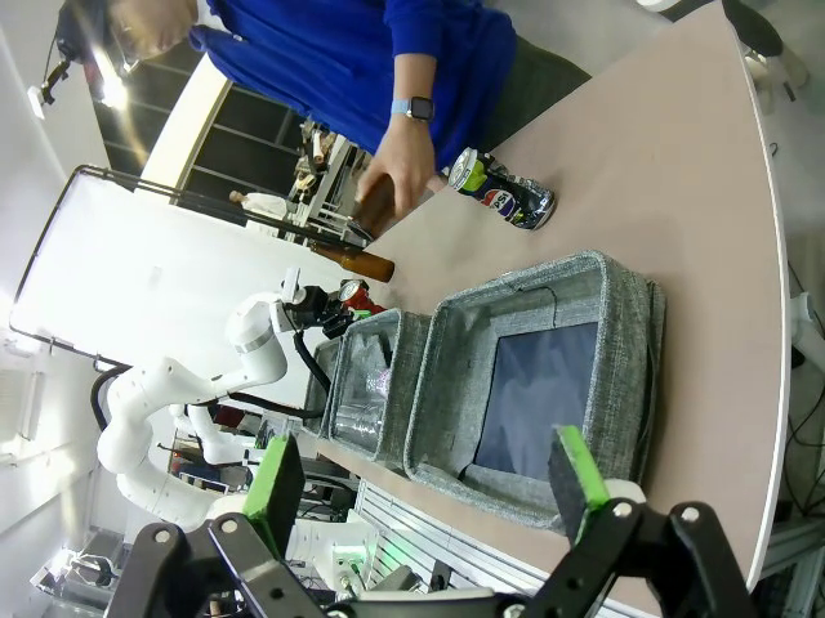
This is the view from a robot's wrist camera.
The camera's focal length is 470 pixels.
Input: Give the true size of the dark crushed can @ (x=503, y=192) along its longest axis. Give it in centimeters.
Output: 13.4 cm.
